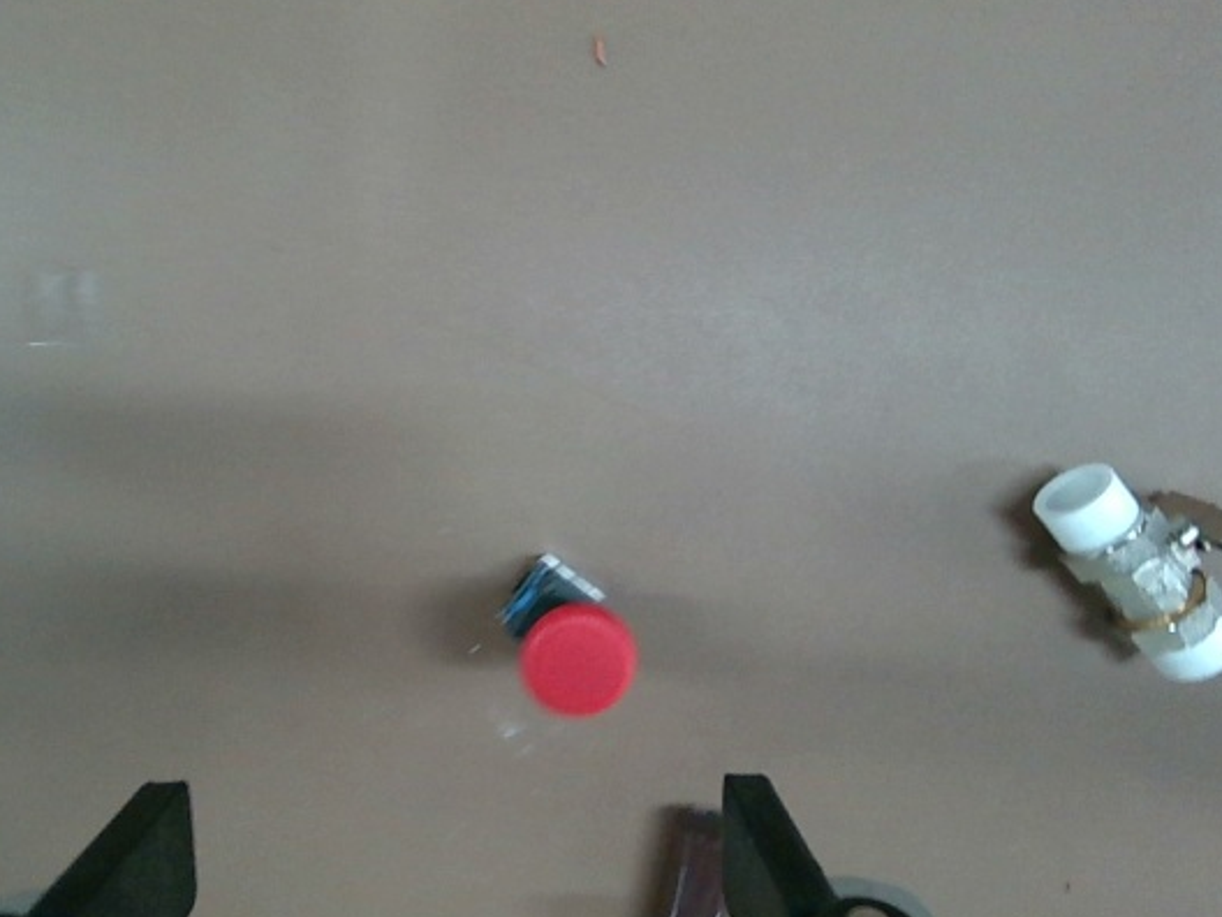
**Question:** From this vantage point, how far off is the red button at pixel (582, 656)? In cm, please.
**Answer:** Depth: 31.5 cm.

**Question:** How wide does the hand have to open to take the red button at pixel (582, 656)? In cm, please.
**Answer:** I'd put it at 4.1 cm.

